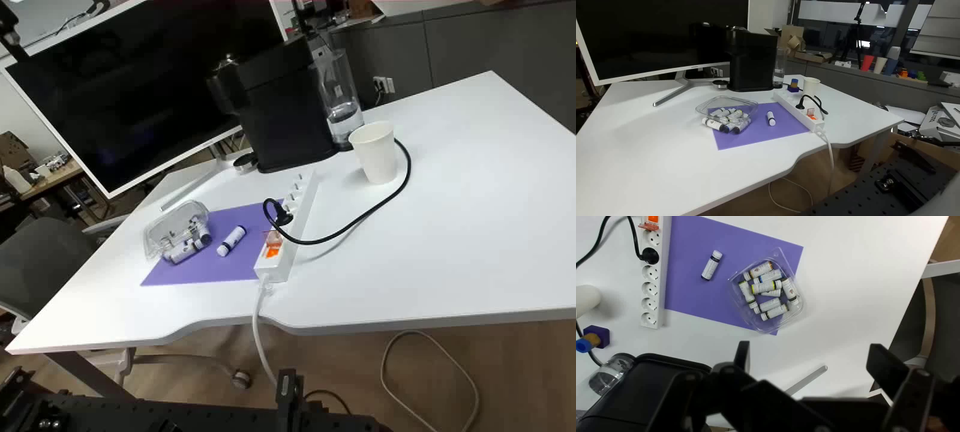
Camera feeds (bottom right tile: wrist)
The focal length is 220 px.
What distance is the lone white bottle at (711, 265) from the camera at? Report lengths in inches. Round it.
Close to 21 inches.

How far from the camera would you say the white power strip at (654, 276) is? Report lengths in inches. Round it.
It's 22 inches away.

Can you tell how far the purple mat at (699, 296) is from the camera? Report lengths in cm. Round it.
Maybe 60 centimeters.

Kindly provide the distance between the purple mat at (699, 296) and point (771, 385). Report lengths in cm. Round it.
Estimated: 55 centimeters.

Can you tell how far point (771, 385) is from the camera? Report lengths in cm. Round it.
It's 10 centimeters away.

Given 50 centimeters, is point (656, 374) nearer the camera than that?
No.

